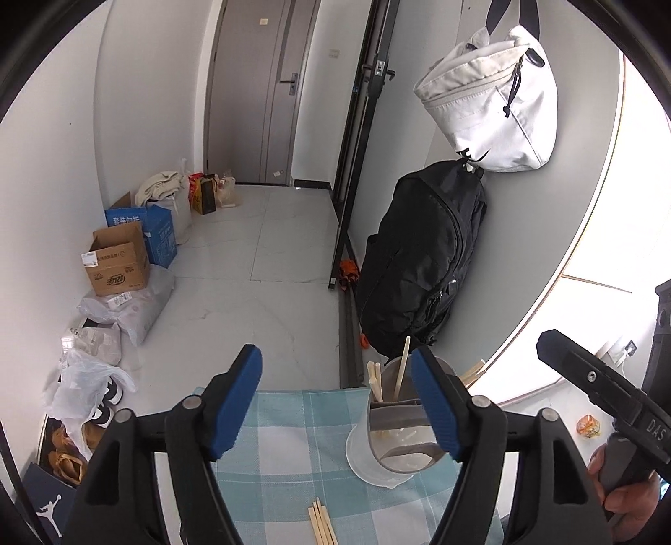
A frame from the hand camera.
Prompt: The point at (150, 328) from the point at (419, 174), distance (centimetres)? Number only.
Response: 106.9

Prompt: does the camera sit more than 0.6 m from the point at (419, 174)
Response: no

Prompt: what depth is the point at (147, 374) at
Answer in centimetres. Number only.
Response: 70.7

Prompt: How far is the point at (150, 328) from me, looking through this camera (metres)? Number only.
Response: 0.845

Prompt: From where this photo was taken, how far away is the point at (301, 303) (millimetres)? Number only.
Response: 1137

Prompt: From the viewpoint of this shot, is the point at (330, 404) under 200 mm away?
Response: no

